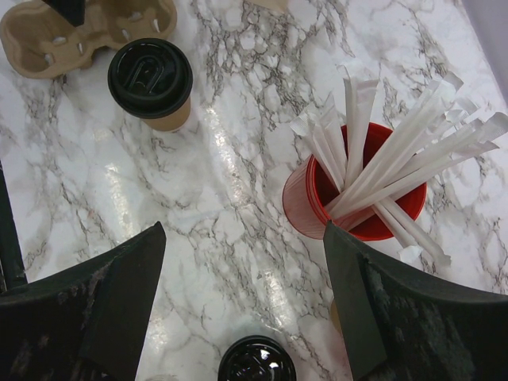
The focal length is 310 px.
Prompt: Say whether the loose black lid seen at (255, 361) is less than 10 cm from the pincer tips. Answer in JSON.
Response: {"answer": false}

